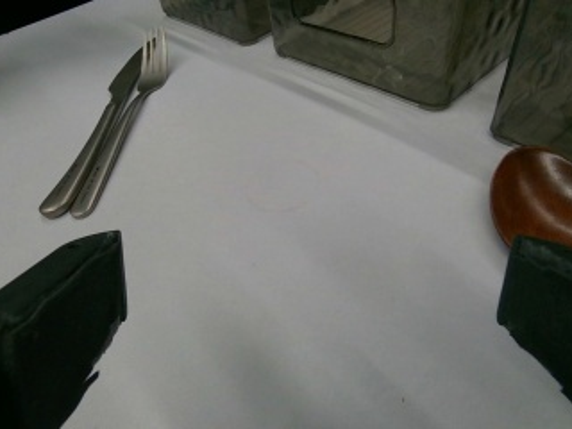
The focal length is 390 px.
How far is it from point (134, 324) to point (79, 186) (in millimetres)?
110

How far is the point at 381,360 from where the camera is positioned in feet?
0.452

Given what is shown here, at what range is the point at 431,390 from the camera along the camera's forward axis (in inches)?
5.07

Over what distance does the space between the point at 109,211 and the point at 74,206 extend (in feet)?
0.077

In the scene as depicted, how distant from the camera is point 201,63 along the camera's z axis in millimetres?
321

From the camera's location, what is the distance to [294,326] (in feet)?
0.497

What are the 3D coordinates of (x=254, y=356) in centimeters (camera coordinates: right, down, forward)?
(-1.2, 5.3, 14.6)

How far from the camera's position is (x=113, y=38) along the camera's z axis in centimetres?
39.3

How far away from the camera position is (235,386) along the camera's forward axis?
0.139 meters

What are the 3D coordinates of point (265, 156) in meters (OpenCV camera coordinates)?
(-0.012, -0.034, 0.225)

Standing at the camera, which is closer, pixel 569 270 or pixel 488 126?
pixel 569 270

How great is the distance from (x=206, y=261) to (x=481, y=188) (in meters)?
0.133

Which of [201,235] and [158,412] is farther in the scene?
[201,235]

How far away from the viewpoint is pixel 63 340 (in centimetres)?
6.3

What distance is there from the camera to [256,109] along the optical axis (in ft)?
0.851

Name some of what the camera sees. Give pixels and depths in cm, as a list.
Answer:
- wooden spoon (556, 204): 15.3 cm

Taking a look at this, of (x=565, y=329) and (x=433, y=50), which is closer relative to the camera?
(x=565, y=329)

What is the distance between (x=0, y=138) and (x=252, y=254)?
247 mm
